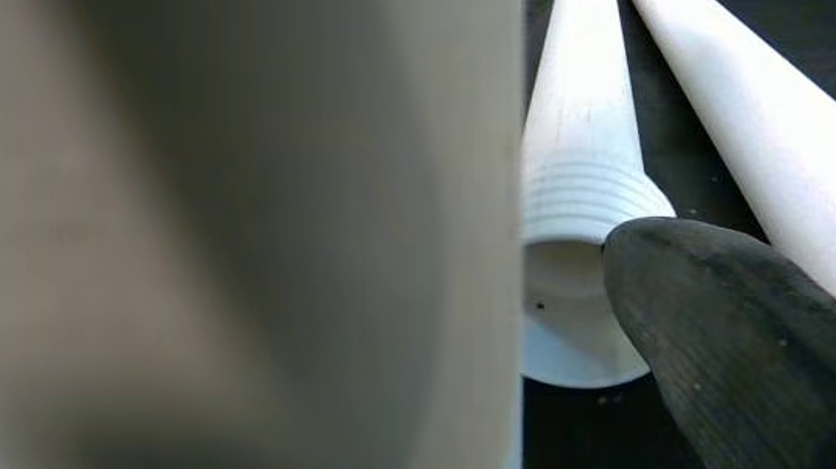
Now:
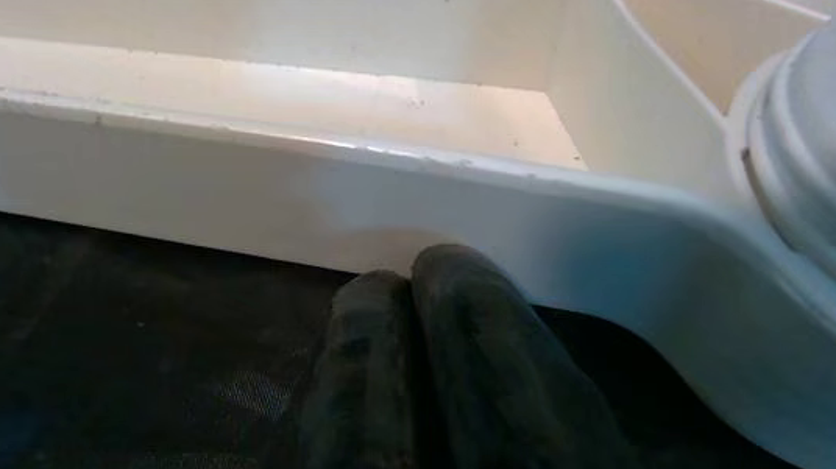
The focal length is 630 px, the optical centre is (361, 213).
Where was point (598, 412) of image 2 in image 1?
on the gripper
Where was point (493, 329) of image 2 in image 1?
on the gripper
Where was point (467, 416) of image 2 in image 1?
on the gripper
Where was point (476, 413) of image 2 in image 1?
on the gripper
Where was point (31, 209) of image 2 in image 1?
out of view
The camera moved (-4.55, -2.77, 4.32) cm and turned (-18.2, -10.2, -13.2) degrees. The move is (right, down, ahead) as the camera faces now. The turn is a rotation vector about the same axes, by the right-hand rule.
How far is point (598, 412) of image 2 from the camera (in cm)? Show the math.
Match in image 1: it moves with the camera, so can't triangulate
Depth by eye ~ 6.0 cm
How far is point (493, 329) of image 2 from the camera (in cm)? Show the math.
Match in image 1: it moves with the camera, so can't triangulate
Depth by eye ~ 6.7 cm
